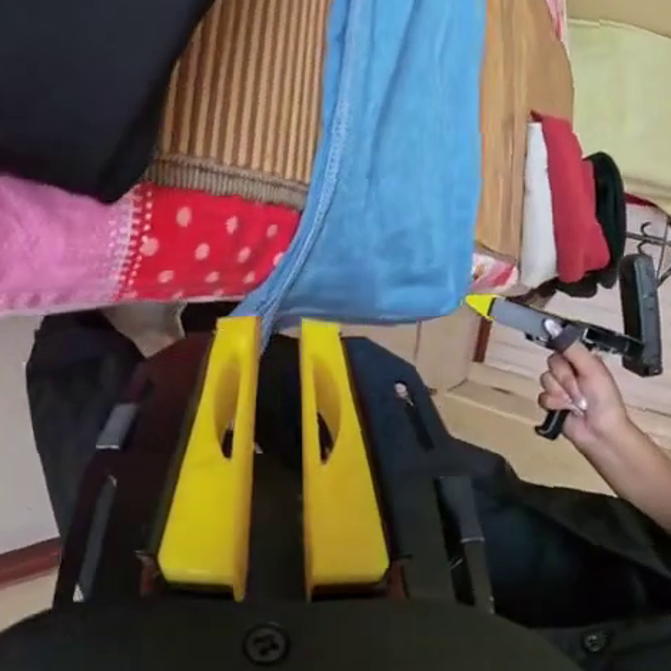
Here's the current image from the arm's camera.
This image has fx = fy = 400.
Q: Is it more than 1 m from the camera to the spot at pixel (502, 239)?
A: no
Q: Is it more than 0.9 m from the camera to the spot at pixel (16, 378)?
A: no
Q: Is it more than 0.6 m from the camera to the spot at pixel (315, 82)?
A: no
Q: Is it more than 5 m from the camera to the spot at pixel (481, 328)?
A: no
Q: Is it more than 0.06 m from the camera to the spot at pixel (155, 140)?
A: yes
